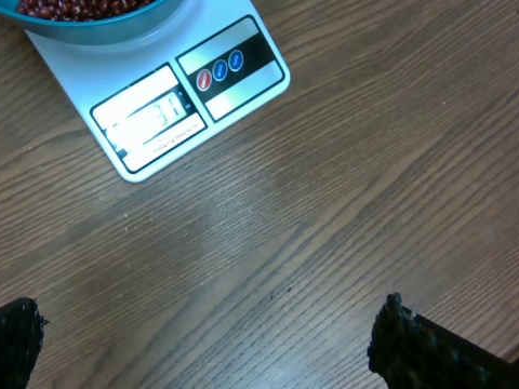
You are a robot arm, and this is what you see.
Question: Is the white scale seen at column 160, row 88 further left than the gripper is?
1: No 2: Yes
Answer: 2

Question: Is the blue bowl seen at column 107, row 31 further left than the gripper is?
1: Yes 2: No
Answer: 1

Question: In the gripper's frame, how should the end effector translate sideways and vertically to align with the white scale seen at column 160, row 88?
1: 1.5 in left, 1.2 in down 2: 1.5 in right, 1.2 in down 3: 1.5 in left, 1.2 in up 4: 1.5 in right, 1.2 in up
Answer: 3

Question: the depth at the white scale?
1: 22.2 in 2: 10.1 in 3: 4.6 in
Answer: 2

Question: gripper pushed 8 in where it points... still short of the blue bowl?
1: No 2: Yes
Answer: 1

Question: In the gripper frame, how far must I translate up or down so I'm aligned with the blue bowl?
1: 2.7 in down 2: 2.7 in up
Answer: 2

